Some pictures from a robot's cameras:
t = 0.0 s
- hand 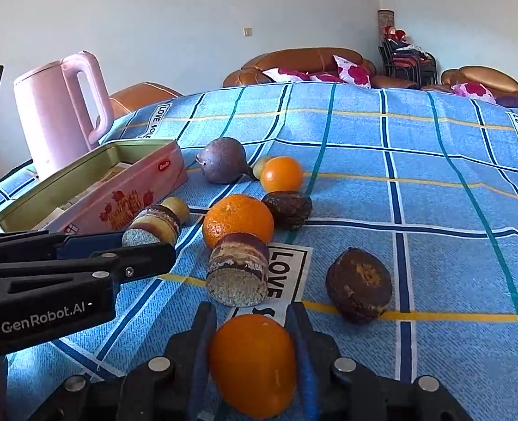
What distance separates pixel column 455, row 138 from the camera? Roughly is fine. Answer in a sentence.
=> Relative to the camera, pixel column 455, row 138 sits at a depth of 12 inches.
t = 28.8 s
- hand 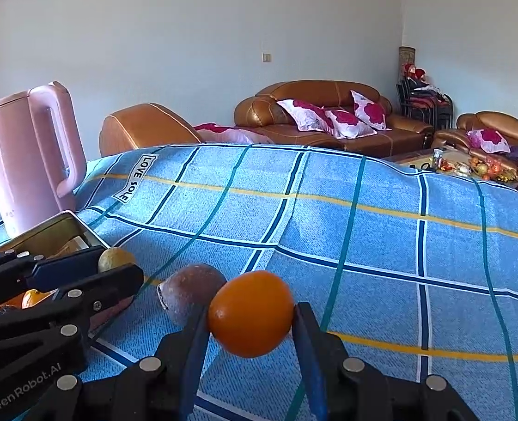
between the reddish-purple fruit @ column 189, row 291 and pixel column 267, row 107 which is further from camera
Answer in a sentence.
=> Of the two, the reddish-purple fruit @ column 189, row 291 and pixel column 267, row 107, the farther is pixel column 267, row 107.
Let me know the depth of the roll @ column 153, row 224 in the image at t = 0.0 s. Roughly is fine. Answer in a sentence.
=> The camera's distance to the roll @ column 153, row 224 in the image at t = 0.0 s comes out to 6 inches.
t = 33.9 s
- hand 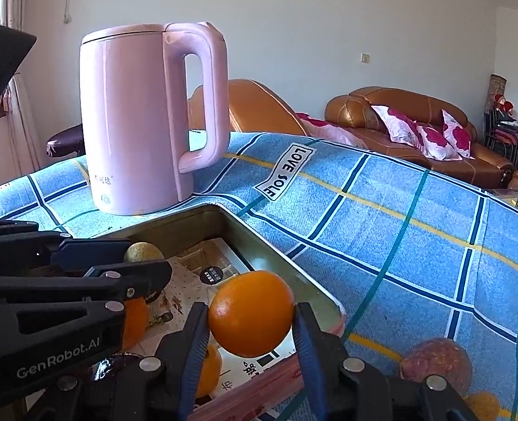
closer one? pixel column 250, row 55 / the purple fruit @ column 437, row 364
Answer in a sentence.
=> Checking pixel column 250, row 55 against the purple fruit @ column 437, row 364, the one with less depth is the purple fruit @ column 437, row 364.
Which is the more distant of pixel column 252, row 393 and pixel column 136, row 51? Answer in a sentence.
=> Comparing how far pixel column 252, row 393 and pixel column 136, row 51 are from the camera, the farther is pixel column 136, row 51.
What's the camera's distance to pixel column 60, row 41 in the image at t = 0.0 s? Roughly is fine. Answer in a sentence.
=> Pixel column 60, row 41 in the image at t = 0.0 s appears at a camera distance of 60 inches.
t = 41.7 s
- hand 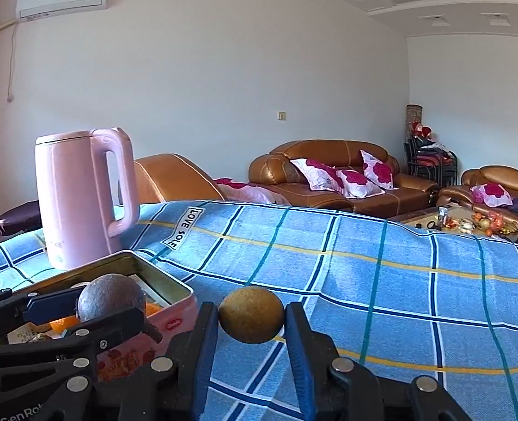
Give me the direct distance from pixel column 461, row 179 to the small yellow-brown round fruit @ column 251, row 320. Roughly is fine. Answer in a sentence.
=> The straight-line distance between pixel column 461, row 179 and the small yellow-brown round fruit @ column 251, row 320 is 158 inches.
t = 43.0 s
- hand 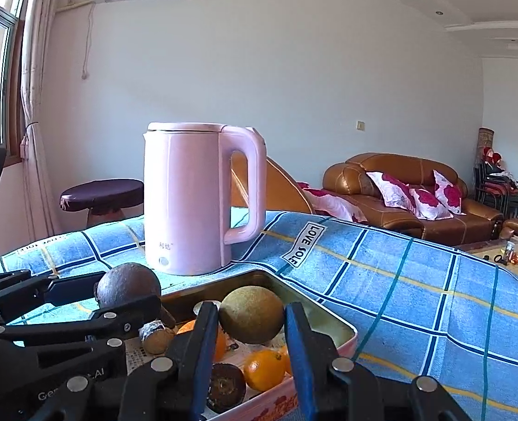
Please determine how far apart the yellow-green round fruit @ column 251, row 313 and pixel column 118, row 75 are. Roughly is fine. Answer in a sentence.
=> The 3D distance between the yellow-green round fruit @ column 251, row 313 and pixel column 118, row 75 comes to 93 inches.
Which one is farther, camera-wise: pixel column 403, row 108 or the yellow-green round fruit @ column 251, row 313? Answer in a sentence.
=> Between pixel column 403, row 108 and the yellow-green round fruit @ column 251, row 313, the greater distance from the camera belongs to pixel column 403, row 108.
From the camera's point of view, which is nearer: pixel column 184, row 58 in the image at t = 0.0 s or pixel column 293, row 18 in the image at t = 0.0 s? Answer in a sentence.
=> Between pixel column 184, row 58 in the image at t = 0.0 s and pixel column 293, row 18 in the image at t = 0.0 s, the one closer to the camera is pixel column 184, row 58 in the image at t = 0.0 s.
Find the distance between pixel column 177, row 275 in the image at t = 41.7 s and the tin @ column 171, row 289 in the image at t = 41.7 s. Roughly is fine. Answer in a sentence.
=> The tin @ column 171, row 289 in the image at t = 41.7 s lies at a distance from pixel column 177, row 275 in the image at t = 41.7 s of about 3 inches.
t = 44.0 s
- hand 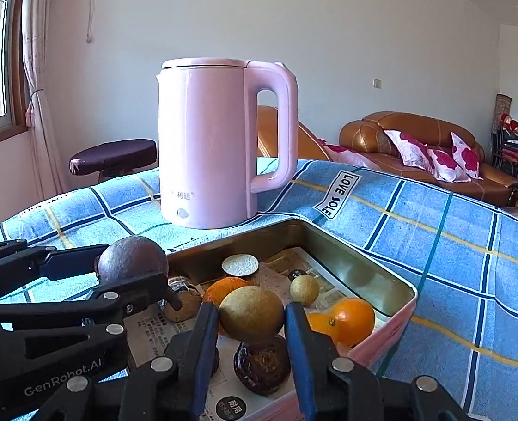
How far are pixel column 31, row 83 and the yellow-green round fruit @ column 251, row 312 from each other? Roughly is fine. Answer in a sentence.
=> The vector from pixel column 31, row 83 to the yellow-green round fruit @ column 251, row 312 has a length of 84 inches.
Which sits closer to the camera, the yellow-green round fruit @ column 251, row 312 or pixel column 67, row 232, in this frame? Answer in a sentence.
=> From the camera's viewpoint, the closer of the yellow-green round fruit @ column 251, row 312 and pixel column 67, row 232 is the yellow-green round fruit @ column 251, row 312.
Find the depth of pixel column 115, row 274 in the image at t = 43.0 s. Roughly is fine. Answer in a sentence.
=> Seen from the camera, pixel column 115, row 274 in the image at t = 43.0 s lies at a depth of 7 inches.
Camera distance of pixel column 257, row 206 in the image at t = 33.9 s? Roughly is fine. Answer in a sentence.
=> Pixel column 257, row 206 in the image at t = 33.9 s lies at roughly 12 inches from the camera.
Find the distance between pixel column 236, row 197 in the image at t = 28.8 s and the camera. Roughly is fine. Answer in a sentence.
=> The picture puts pixel column 236, row 197 in the image at t = 28.8 s at a depth of 13 inches.
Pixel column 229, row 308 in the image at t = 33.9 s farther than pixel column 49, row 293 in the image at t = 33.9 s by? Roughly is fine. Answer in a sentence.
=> Seen from the camera, pixel column 229, row 308 in the image at t = 33.9 s lies further off than pixel column 49, row 293 in the image at t = 33.9 s by about 1 inch.
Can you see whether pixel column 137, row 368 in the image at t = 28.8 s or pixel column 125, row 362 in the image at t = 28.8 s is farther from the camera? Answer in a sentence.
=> Ranking pixel column 137, row 368 in the image at t = 28.8 s and pixel column 125, row 362 in the image at t = 28.8 s by depth, the farther comes out as pixel column 125, row 362 in the image at t = 28.8 s.
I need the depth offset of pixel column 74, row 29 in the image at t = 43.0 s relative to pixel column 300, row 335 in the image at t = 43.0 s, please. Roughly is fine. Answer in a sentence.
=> The depth of pixel column 74, row 29 in the image at t = 43.0 s minus the depth of pixel column 300, row 335 in the image at t = 43.0 s comes out to 60 inches.
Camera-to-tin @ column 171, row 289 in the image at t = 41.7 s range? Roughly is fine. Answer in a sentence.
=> The depth of the tin @ column 171, row 289 in the image at t = 41.7 s is 11 inches.
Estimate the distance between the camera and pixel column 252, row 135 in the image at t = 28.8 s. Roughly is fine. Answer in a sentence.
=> Judging by eye, pixel column 252, row 135 in the image at t = 28.8 s is 60 inches from the camera.
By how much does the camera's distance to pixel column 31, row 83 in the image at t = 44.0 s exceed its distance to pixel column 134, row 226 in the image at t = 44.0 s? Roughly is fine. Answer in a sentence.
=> The distance from the camera to pixel column 31, row 83 in the image at t = 44.0 s exceeds that to pixel column 134, row 226 in the image at t = 44.0 s by 38 inches.
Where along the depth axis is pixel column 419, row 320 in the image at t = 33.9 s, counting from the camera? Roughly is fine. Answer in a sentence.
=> The range from the camera to pixel column 419, row 320 in the image at t = 33.9 s is 7 inches.
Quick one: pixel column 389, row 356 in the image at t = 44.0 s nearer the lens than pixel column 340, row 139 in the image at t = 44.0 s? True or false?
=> true
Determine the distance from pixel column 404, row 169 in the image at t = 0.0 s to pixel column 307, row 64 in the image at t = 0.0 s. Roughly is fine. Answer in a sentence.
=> Going straight from pixel column 404, row 169 in the image at t = 0.0 s to pixel column 307, row 64 in the image at t = 0.0 s covers 110 inches.
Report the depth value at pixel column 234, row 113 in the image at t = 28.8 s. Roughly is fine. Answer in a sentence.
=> Pixel column 234, row 113 in the image at t = 28.8 s lies at roughly 99 inches from the camera.
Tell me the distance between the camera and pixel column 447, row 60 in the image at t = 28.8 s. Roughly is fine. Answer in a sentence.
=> Pixel column 447, row 60 in the image at t = 28.8 s has a depth from the camera of 115 inches.
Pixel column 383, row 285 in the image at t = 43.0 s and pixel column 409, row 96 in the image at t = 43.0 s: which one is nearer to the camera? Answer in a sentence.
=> In the depth comparison of pixel column 383, row 285 in the image at t = 43.0 s and pixel column 409, row 96 in the image at t = 43.0 s, the closer one is pixel column 383, row 285 in the image at t = 43.0 s.
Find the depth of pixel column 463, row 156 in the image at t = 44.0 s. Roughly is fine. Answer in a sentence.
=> Seen from the camera, pixel column 463, row 156 in the image at t = 44.0 s lies at a depth of 90 inches.
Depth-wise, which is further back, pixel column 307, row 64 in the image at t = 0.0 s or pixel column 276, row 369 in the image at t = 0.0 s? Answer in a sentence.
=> Looking at pixel column 307, row 64 in the image at t = 0.0 s and pixel column 276, row 369 in the image at t = 0.0 s, the one further back is pixel column 307, row 64 in the image at t = 0.0 s.
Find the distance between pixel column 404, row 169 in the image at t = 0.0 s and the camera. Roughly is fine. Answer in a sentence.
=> The depth of pixel column 404, row 169 in the image at t = 0.0 s is 10 inches.
